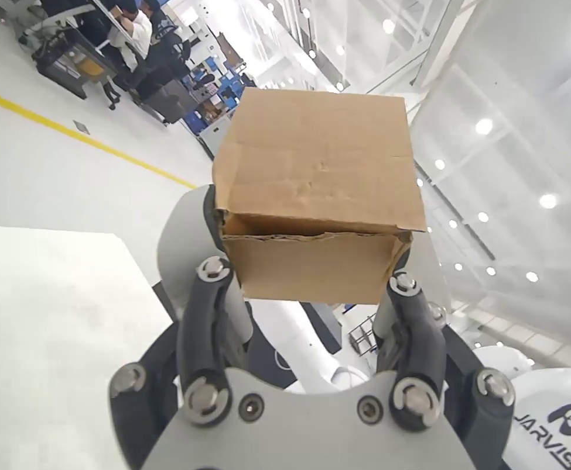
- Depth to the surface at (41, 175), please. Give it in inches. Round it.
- About 65 inches.
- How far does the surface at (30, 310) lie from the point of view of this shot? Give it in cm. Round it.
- About 49 centimetres.
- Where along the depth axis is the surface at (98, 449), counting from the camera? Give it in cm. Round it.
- About 44 centimetres.
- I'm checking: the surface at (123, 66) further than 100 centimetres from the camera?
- Yes.
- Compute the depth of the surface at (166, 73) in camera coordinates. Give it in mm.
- About 3963 millimetres.
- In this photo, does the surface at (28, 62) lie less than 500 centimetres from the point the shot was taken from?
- Yes.
